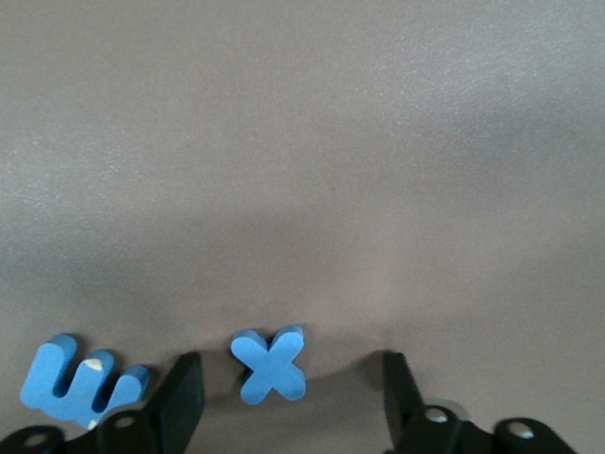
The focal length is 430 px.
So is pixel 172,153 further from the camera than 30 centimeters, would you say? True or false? False
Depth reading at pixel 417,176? ~14.7 centimeters
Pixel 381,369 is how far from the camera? ~15.5 centimeters
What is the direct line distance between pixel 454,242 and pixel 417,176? ~2.7 centimeters
